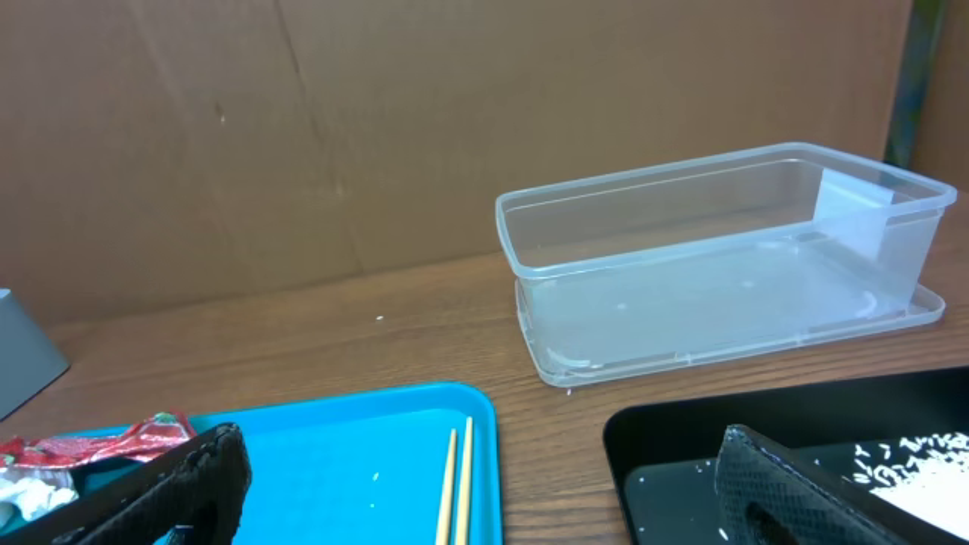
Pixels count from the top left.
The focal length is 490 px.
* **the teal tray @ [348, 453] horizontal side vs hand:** Left
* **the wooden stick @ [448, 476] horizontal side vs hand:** Left
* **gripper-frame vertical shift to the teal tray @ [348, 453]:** Down: 199 mm
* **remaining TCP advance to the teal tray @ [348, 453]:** 198 mm
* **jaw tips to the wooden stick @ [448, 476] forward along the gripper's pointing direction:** 162 mm
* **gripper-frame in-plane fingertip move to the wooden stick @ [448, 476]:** Left: 21 mm; down: 183 mm
